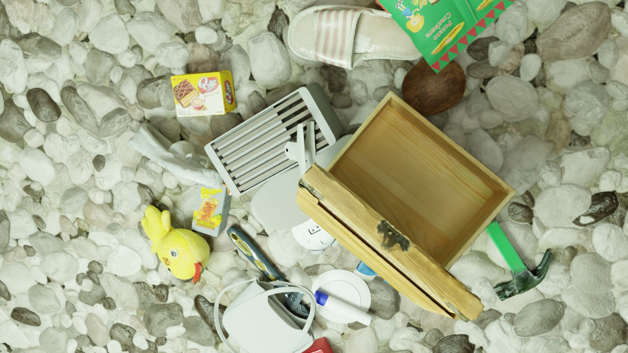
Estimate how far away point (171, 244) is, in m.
0.954
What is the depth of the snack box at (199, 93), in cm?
90.3
